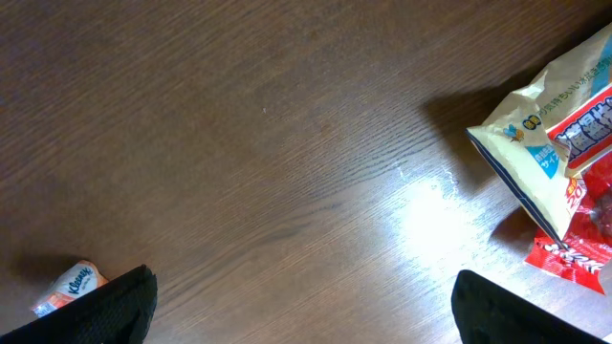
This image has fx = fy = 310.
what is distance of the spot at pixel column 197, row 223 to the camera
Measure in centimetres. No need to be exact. About 29 cm.
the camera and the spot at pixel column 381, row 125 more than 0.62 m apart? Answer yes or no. No.
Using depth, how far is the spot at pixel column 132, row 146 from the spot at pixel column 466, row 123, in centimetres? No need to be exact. ~31 cm
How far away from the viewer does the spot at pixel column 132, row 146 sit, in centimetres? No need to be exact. 26 cm from the camera.
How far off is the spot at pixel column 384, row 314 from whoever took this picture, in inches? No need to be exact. Roughly 14 in from the viewpoint.
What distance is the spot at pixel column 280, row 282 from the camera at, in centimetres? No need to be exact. It's roughly 32 cm from the lens.
